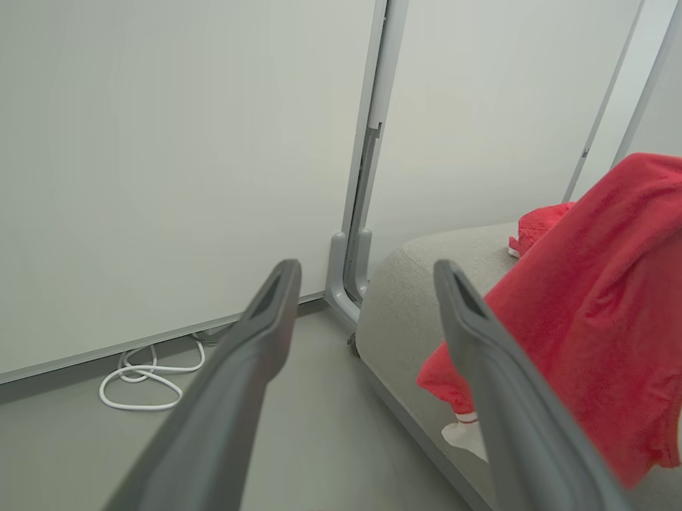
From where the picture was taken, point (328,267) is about 89 centimeters away.
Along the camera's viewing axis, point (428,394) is 52 centimeters out.
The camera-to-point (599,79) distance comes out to 115 centimeters.
